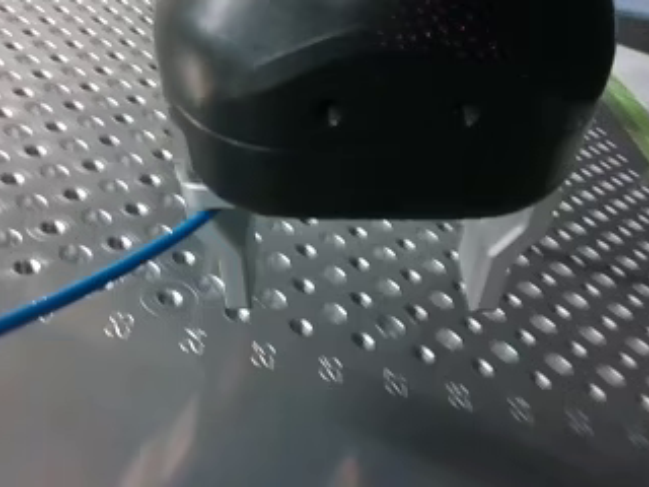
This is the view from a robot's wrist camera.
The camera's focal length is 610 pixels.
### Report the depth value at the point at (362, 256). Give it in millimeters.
approx. 225 mm

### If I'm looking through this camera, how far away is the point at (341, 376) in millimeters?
approx. 175 mm

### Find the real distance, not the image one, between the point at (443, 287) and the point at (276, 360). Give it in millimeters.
approx. 80 mm

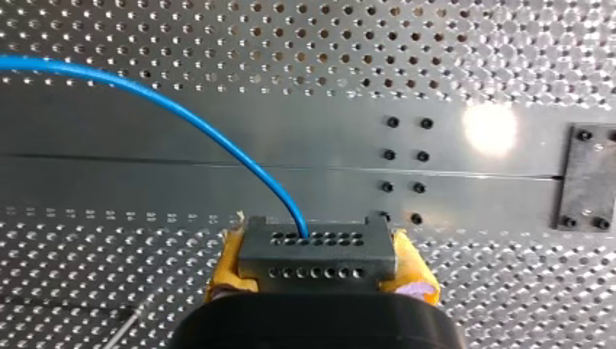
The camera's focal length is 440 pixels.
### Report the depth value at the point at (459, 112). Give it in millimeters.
approx. 396 mm

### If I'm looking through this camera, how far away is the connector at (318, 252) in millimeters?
approx. 114 mm

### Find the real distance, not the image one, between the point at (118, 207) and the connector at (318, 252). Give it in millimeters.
approx. 365 mm

